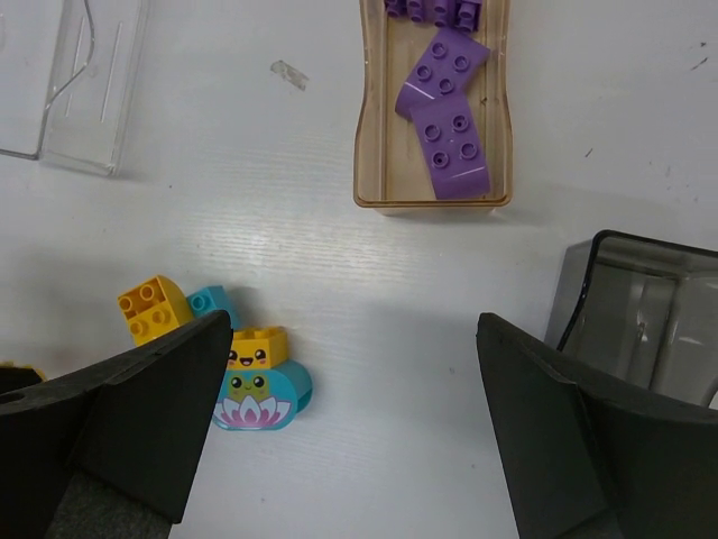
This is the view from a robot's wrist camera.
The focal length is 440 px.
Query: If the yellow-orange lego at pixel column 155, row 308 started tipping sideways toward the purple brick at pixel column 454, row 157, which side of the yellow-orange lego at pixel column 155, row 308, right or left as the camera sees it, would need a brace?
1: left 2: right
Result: 2
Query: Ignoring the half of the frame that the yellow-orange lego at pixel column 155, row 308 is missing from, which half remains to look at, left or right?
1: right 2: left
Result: 2
